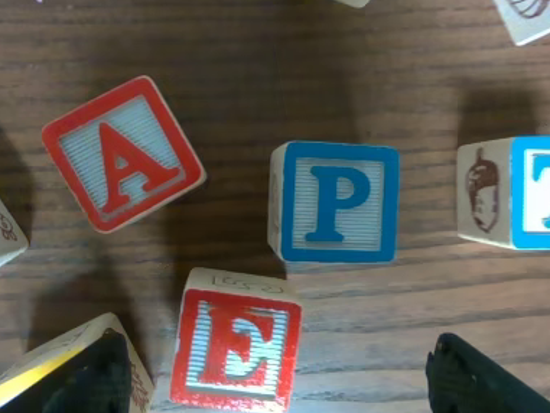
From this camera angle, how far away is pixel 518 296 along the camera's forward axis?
0.515ft

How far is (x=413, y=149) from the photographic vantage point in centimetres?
15.1

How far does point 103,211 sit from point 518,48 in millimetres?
140

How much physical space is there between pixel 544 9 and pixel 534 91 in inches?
1.14

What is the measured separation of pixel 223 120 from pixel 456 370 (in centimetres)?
9.6

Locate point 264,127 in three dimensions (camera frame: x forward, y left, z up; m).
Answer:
(0.145, 0.003, 0.024)

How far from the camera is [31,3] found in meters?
0.136

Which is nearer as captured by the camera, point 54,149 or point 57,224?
point 54,149

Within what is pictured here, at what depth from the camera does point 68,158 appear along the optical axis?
11.0 centimetres

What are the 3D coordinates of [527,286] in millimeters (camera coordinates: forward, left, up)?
(157, -85, -27)

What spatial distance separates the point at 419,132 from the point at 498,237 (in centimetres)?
4.2

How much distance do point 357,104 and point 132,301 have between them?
0.303ft

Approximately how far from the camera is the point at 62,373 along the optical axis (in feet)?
0.254

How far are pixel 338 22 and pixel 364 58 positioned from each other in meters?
0.014

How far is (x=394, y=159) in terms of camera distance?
4.68 inches

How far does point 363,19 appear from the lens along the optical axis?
0.147 metres

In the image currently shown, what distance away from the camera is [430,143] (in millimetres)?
151

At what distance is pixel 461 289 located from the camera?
0.154 meters

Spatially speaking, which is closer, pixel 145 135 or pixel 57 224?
pixel 145 135

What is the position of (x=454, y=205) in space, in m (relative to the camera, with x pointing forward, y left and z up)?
(0.153, -0.058, 0.000)

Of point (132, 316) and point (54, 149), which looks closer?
point (54, 149)
